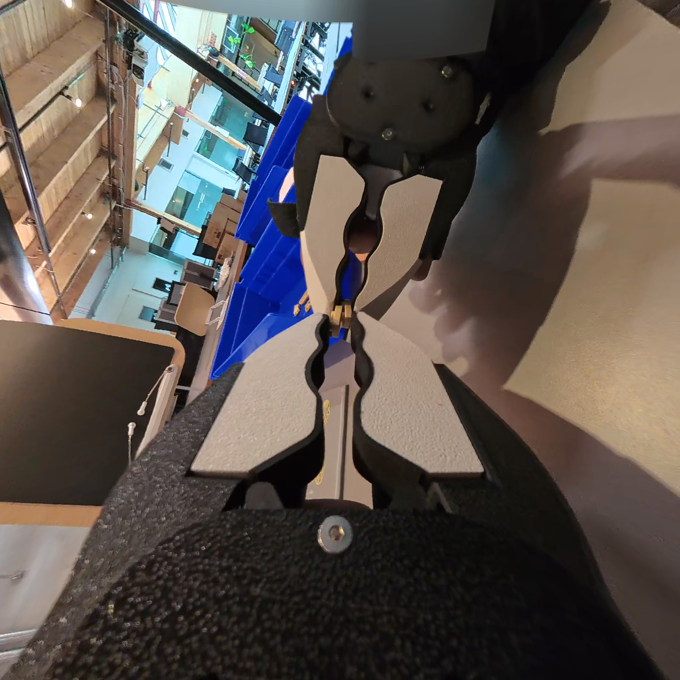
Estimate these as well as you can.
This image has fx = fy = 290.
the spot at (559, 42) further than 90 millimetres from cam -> Yes
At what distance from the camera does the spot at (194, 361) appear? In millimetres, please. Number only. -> 2399
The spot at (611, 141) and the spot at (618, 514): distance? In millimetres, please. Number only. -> 199
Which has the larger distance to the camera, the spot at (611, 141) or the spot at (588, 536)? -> spot at (611, 141)
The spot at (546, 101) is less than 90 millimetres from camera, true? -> No
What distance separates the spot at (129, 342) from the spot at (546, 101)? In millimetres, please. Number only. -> 692
